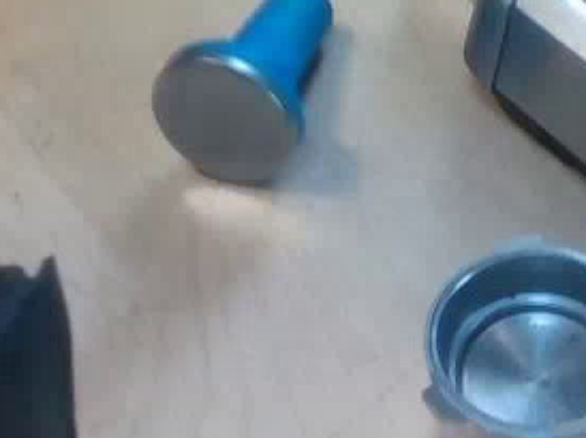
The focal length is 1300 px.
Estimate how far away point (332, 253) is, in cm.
41.5
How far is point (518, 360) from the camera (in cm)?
36.1
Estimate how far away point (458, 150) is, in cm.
43.7
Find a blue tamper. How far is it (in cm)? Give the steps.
Location: (225, 95)
Endpoints: (211, 176), (253, 13)
Span in the image = sqrt((253 - 211)^2 + (176 - 13)^2) = 168 px
Physical span: about 5.7 cm
Distance from the camera = focal length * physical span / span in the image = 1300 * 5.7 / 168 = 44.1 cm
